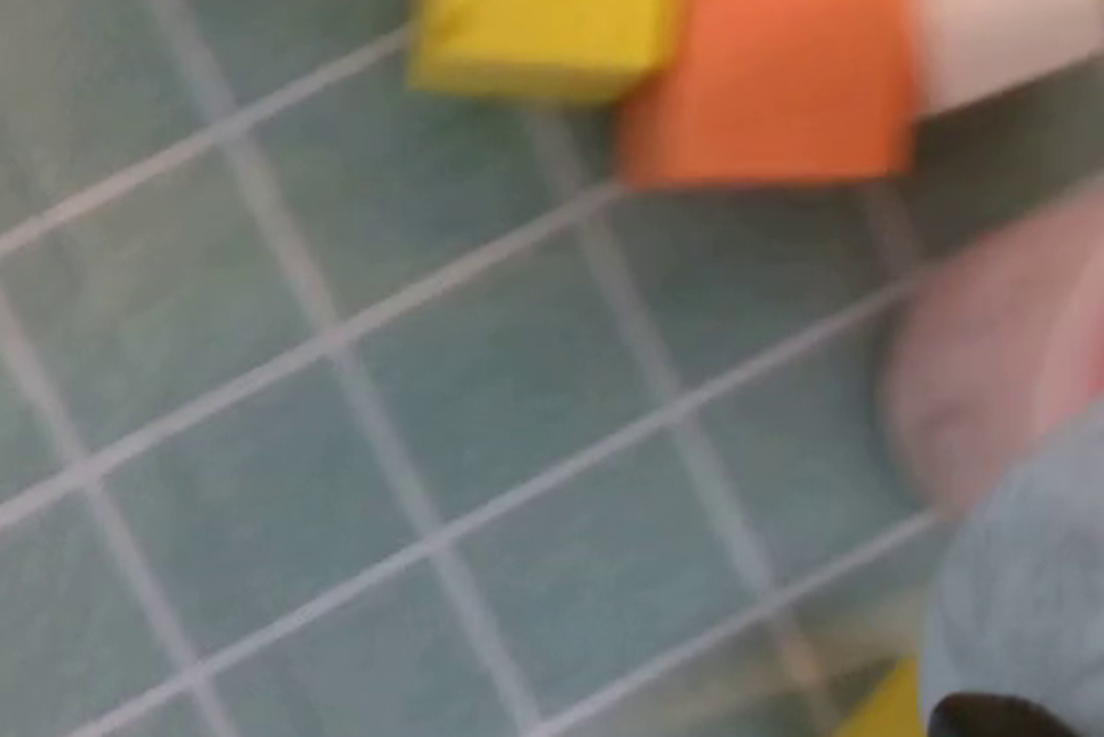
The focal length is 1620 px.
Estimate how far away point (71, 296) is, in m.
0.28
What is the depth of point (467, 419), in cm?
29.1
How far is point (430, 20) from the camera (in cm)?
25.0
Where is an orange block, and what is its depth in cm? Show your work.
Location: (786, 84)
Edge pixels: (673, 60), (912, 60)
Apparent size = 912 - 673 = 239 px
Actual size: about 3.8 cm
Depth = focal length * actual size / apparent size = 1620 * 3.8 / 239 = 25.8 cm
